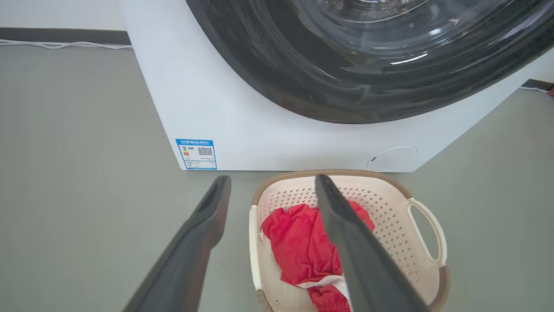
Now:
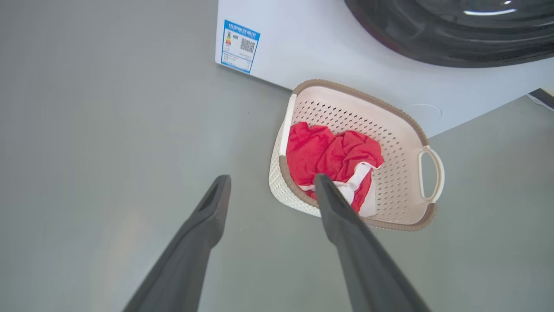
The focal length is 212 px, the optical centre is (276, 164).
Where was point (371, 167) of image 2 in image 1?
hidden
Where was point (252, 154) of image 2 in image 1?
[236, 258]
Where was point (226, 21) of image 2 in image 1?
[176, 139]
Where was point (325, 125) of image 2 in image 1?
[302, 203]
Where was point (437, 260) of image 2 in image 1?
[478, 306]
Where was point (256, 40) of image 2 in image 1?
[211, 145]
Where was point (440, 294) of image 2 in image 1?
out of view
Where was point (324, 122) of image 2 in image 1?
[300, 201]
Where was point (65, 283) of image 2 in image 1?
out of view
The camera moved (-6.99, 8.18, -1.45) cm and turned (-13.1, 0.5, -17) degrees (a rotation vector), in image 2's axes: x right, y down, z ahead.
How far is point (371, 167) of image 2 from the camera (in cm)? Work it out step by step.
Same point in image 1: hidden, so can't triangulate
Estimated depth ~ 45.0 cm
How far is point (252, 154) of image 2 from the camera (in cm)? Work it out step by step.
Same point in image 1: (236, 258)
Lens distortion: small
Without the rotation = (236, 258) rotated by (13.1, -0.5, 17) degrees = (219, 191)
Disparity in y = 191 - 154 = 37 px
Pixels from centre = 191 - 164 = 27 px
Depth = (focal length * move down - pixels from centre * move ahead) / disparity = (212 * 8.18 - 27 * (-1.45)) / 37 = (1734.16 - (-39.15)) / 37 = 1773.31 / 37 = 47.9 cm
